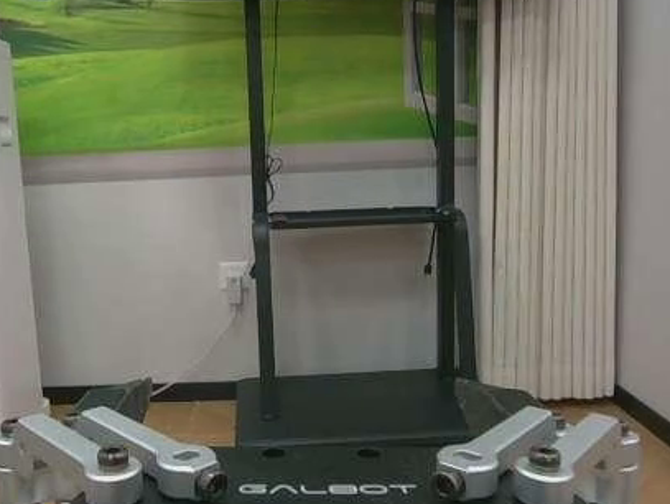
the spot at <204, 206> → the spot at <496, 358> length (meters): 0.95
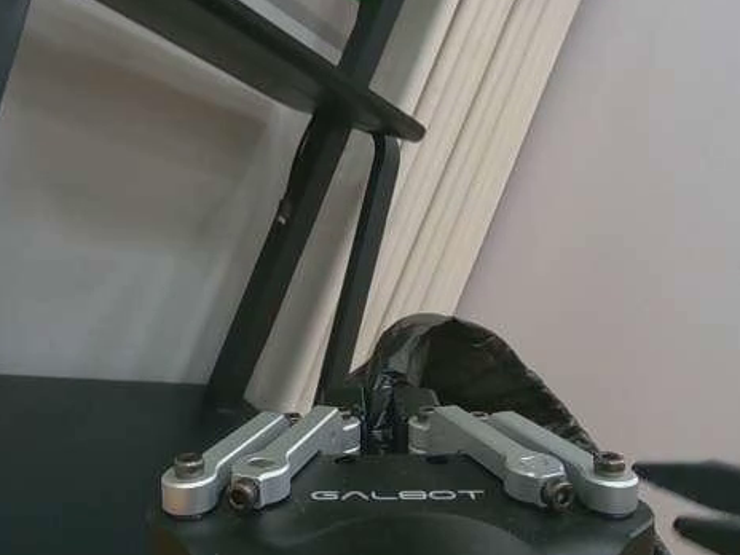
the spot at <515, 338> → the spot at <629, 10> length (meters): 0.67
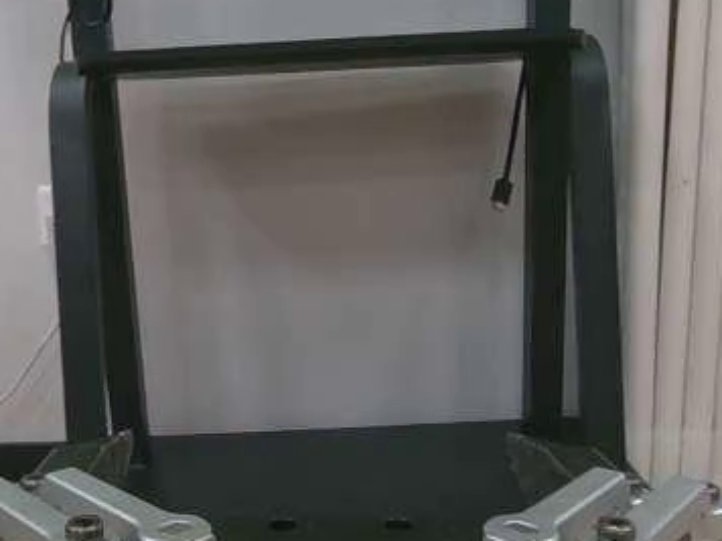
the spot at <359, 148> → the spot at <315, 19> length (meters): 0.18
